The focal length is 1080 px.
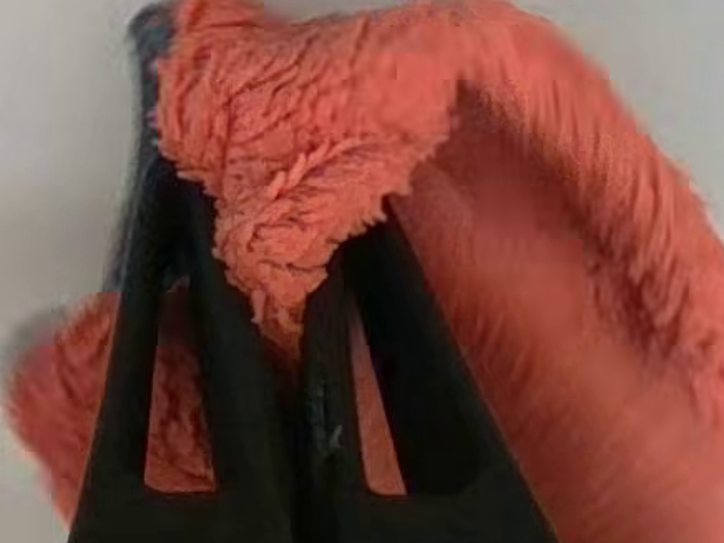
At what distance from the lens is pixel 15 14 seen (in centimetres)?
14.8

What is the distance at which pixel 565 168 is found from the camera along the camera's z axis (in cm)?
12.9

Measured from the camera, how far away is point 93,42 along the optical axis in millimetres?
150

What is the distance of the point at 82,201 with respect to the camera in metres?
0.153

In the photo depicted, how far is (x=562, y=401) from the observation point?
131 mm

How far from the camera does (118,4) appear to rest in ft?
0.499

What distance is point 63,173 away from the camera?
0.147 meters

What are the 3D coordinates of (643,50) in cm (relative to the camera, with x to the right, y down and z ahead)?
(4.1, -3.4, 17.1)

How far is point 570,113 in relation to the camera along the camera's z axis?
127 millimetres

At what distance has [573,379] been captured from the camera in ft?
0.428

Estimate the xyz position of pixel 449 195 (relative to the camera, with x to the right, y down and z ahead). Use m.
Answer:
(0.009, -0.009, 0.128)
